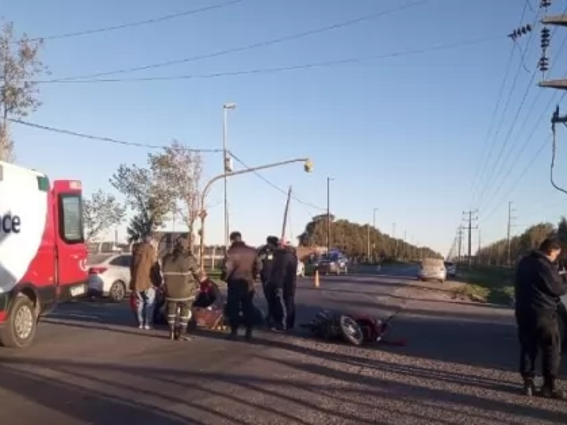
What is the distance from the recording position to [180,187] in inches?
1616

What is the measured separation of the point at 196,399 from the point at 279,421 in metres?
1.24

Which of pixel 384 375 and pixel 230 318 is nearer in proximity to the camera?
pixel 384 375

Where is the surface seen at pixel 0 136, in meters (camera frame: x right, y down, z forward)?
(-10.31, -2.79, 26.17)

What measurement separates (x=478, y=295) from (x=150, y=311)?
23.0 meters

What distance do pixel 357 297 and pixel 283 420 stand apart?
19.3 meters

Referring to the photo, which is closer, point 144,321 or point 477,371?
point 477,371

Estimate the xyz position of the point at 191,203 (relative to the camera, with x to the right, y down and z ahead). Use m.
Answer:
(-5.26, -0.50, 41.11)

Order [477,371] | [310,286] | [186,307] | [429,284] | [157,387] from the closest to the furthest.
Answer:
[157,387] < [477,371] < [186,307] < [310,286] < [429,284]

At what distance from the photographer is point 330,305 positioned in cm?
2160

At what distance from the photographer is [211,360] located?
10.2 meters

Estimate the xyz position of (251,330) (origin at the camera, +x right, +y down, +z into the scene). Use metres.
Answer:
(-0.57, 2.09, 12.71)

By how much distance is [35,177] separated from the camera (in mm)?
11684

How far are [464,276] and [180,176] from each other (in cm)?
3637

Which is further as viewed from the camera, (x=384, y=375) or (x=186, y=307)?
(x=186, y=307)

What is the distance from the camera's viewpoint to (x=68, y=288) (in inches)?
498

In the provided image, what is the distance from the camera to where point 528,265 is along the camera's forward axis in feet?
26.9

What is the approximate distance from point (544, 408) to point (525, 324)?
959mm

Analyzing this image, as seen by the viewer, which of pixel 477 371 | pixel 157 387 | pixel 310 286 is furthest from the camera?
pixel 310 286

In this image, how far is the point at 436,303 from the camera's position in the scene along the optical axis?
24.4m

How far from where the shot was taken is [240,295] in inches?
497

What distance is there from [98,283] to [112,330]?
884 centimetres

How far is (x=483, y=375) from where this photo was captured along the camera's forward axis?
9.47m
